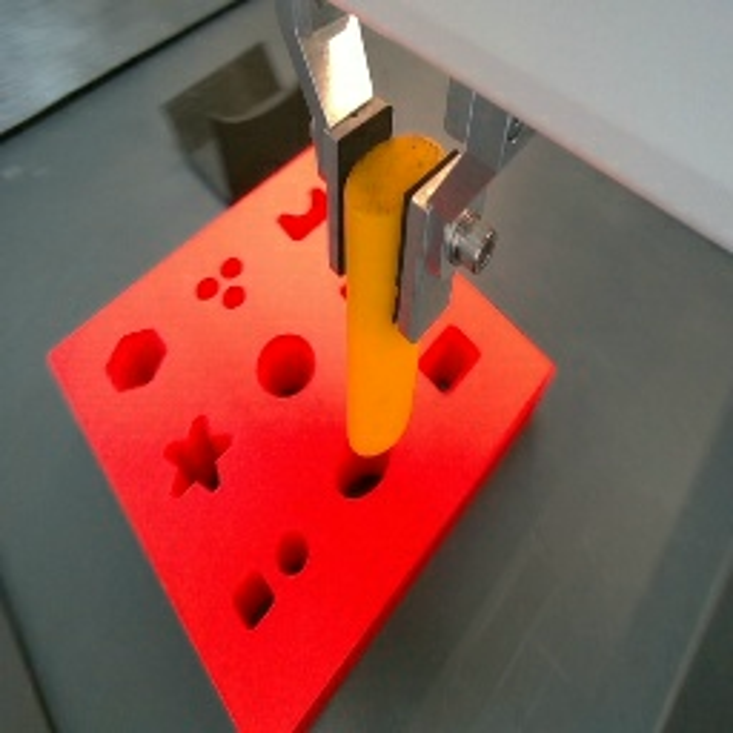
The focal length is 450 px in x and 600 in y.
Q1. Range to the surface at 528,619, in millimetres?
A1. 263 millimetres

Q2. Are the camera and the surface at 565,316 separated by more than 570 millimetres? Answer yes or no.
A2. No

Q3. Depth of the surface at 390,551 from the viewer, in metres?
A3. 0.23 metres

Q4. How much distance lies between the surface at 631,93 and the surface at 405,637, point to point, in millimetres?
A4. 246 millimetres

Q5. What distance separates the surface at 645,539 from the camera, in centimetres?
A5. 28 centimetres

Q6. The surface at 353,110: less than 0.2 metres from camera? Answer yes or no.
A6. Yes

